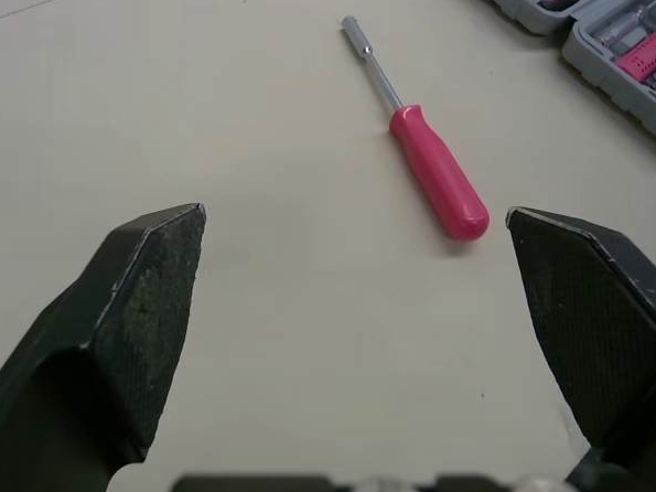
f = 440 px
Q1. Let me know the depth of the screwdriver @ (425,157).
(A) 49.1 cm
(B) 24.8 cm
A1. (B) 24.8 cm

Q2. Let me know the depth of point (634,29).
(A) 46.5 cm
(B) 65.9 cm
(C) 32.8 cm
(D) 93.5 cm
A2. (C) 32.8 cm

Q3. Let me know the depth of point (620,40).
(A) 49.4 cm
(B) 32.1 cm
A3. (B) 32.1 cm

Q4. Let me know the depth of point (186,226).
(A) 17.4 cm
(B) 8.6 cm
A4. (B) 8.6 cm

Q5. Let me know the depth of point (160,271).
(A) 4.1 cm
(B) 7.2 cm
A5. (B) 7.2 cm

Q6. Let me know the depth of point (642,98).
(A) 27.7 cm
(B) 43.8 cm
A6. (A) 27.7 cm

